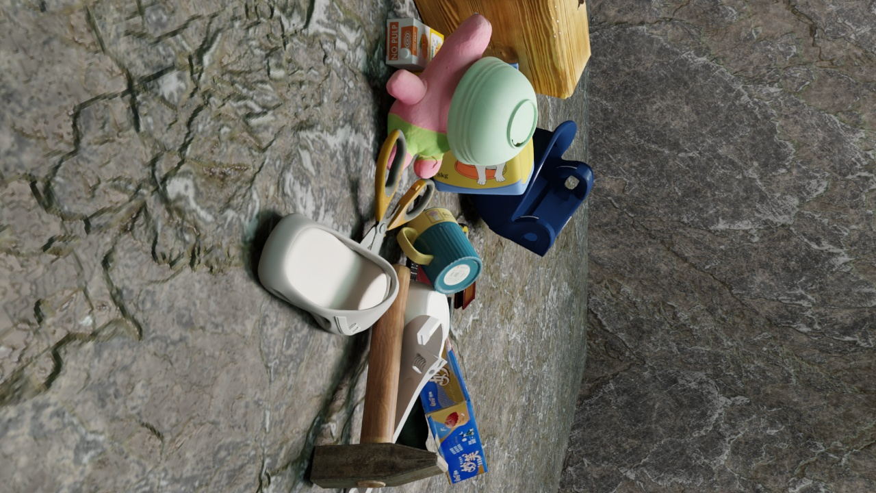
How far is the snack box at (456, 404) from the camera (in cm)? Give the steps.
Edges: (446, 341), (487, 470)
True size ~ 21.7 cm
Size in the image = sqrt((487 - 446)**2 + (470 - 341)**2) = 135 px
Focal length ~ 630 px
Depth = focal length * true size / size in the image = 630 * 21.7 / 135 = 101.3 cm
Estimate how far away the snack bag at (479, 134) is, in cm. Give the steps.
Edges: (485, 57), (486, 195)
True size ~ 21.9 cm
Size in the image = sqrt((486 - 485)**2 + (195 - 57)**2) = 138 px
Depth = focal length * true size / size in the image = 630 * 21.9 / 138 = 100.0 cm
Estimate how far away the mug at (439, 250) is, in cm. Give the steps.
Edges: (415, 217), (471, 284)
True size ~ 12.8 cm
Size in the image = sqrt((471 - 415)**2 + (284 - 217)**2) = 87 px
Depth = focal length * true size / size in the image = 630 * 12.8 / 87 = 92.7 cm
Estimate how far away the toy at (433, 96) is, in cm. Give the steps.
Edges: (480, 14), (416, 174)
True size ~ 23.7 cm
Size in the image = sqrt((480 - 416)**2 + (174 - 14)**2) = 172 px
Depth = focal length * true size / size in the image = 630 * 23.7 / 172 = 86.8 cm
